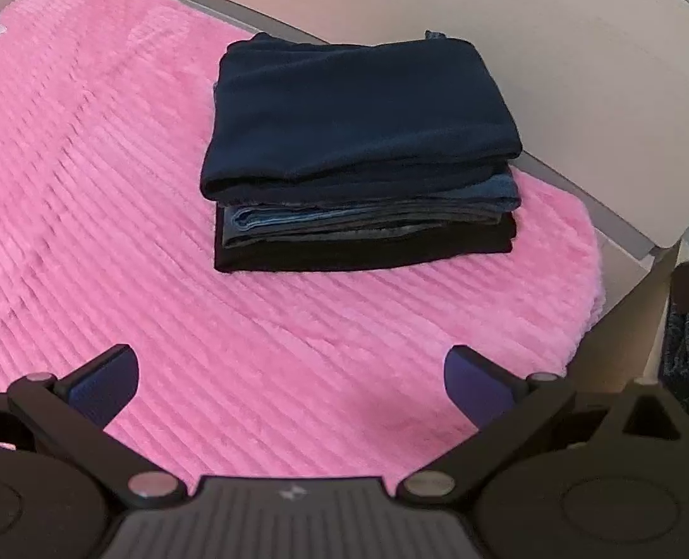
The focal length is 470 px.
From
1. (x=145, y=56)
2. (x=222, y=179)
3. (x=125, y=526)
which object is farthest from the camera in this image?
(x=145, y=56)

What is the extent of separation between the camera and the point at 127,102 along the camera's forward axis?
63.5 cm

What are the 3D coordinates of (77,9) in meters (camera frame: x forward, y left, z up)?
(0.781, 0.556, 0.577)

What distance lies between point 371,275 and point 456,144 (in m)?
0.17

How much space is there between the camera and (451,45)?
19.36 inches

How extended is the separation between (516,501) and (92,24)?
39.85 inches

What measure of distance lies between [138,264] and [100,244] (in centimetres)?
6.1

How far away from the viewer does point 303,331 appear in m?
0.48

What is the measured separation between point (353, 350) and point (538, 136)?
0.36m

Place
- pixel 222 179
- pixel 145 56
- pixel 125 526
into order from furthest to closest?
pixel 145 56
pixel 222 179
pixel 125 526

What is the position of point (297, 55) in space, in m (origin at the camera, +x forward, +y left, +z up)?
(0.499, 0.049, 0.254)

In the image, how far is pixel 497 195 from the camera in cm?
46.2

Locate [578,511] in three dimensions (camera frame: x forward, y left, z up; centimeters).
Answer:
(5.8, -3.5, -3.4)

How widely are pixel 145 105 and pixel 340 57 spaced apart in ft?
1.08

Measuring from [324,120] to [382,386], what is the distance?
0.27 metres

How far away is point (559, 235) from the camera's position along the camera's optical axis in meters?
0.56

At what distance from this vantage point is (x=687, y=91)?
0.39 metres

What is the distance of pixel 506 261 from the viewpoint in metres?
0.54

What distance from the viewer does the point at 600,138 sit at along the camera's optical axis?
50.7cm

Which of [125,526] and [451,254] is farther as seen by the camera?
[451,254]

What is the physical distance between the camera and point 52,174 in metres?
0.56

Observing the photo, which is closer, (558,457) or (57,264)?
(558,457)

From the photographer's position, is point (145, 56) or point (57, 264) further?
point (145, 56)
